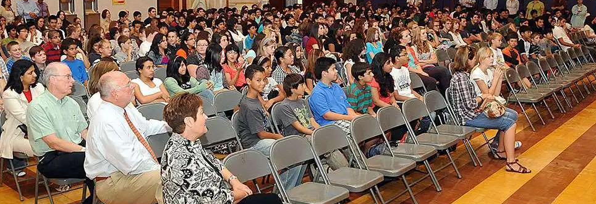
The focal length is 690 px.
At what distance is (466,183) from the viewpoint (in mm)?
6468

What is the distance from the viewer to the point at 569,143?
810 cm

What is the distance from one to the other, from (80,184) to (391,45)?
4826mm

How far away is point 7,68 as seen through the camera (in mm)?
8305

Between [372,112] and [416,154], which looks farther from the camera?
[372,112]

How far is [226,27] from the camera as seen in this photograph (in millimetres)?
13517

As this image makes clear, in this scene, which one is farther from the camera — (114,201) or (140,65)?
(140,65)

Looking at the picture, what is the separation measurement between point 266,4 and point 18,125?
51.2ft

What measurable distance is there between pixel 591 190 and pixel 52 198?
466 centimetres

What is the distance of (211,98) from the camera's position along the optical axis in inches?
280

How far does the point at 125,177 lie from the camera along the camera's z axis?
4.30 meters

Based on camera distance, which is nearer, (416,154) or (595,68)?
(416,154)

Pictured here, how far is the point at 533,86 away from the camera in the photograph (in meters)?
9.71

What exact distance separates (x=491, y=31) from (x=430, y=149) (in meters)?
10.3

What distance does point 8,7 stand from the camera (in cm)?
1614

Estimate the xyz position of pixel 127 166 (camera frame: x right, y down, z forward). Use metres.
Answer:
(-1.05, 0.40, 4.24)

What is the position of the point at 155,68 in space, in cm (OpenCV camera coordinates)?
(-175, -41, 845)

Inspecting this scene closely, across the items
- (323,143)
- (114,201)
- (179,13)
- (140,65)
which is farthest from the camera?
(179,13)

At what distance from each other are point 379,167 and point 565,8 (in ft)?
62.2

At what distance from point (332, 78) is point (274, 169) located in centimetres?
190

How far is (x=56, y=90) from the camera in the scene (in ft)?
16.6

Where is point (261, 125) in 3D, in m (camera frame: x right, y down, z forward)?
(-0.31, 0.20, 5.75)

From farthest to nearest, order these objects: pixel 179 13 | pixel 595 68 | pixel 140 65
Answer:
pixel 179 13 → pixel 595 68 → pixel 140 65
